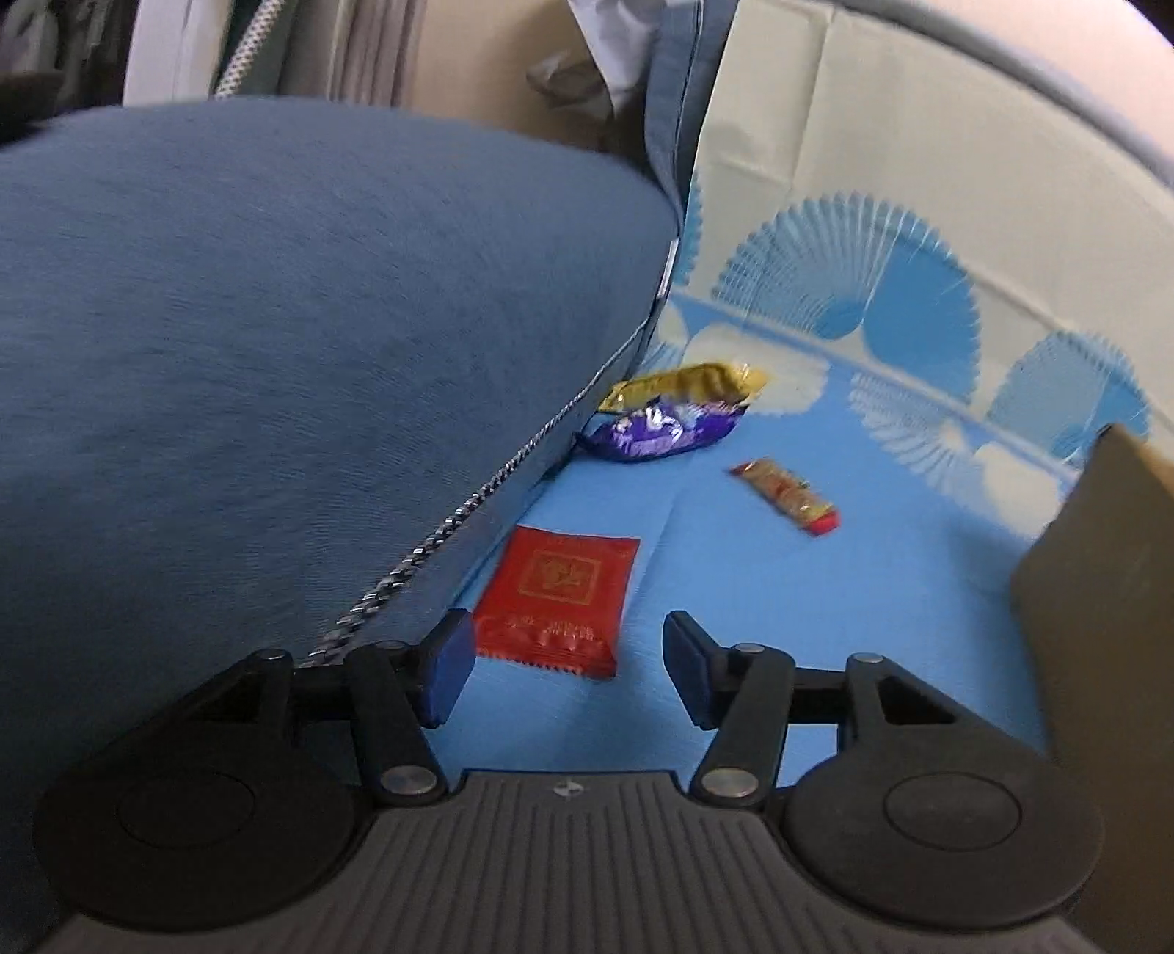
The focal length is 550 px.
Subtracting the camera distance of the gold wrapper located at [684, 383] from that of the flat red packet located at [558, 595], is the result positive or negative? negative
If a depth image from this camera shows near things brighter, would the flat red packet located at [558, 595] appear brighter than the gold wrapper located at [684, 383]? yes
